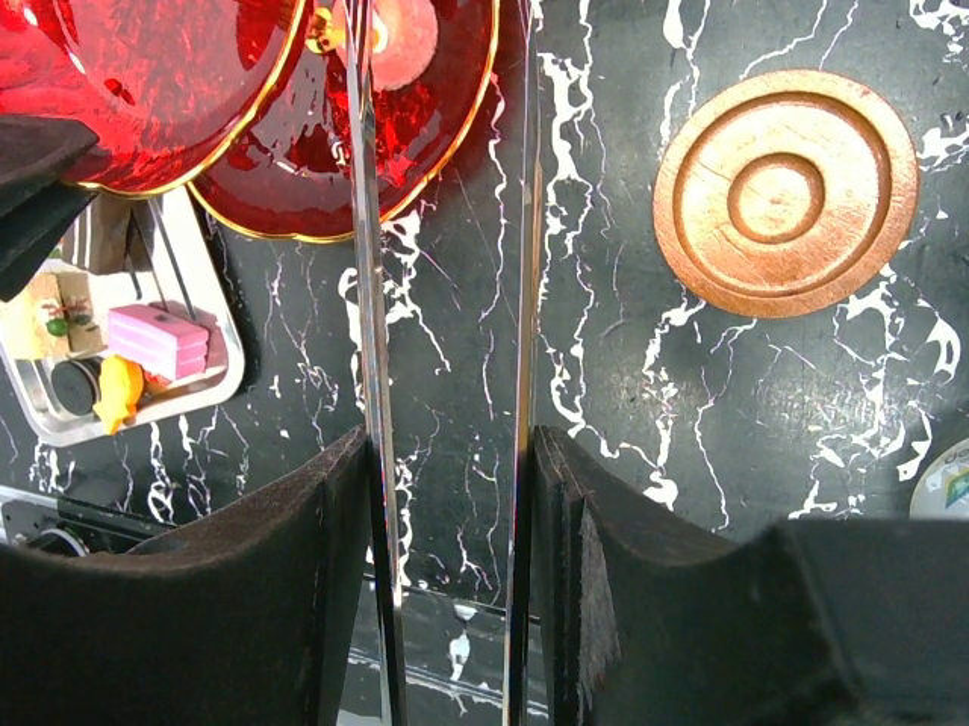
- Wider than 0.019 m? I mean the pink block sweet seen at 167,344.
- Yep
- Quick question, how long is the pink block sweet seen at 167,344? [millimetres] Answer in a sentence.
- The estimate for the length of the pink block sweet seen at 167,344 is 73 mm.
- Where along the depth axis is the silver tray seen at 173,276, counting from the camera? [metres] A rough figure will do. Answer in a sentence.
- The silver tray seen at 173,276 lies at roughly 0.42 m from the camera.
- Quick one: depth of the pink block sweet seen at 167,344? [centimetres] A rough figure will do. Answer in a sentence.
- The camera sees the pink block sweet seen at 167,344 at a depth of 40 cm.
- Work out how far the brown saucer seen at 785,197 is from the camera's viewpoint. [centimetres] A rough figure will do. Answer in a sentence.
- The estimated depth of the brown saucer seen at 785,197 from the camera is 27 cm.
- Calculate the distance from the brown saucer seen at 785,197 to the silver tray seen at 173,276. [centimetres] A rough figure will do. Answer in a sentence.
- Measured point to point, the brown saucer seen at 785,197 and the silver tray seen at 173,276 are 39 cm apart.
